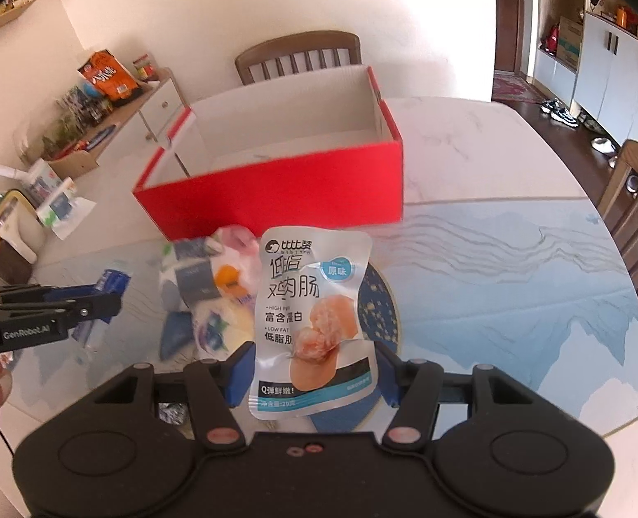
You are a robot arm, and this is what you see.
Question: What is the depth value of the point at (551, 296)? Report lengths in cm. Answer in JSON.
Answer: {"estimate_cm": 24.7}

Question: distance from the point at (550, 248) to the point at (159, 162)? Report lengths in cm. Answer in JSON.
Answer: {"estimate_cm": 47.9}

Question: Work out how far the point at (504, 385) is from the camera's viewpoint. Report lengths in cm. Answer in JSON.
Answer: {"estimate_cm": 7.2}

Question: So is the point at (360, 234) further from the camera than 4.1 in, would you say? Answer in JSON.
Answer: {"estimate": true}

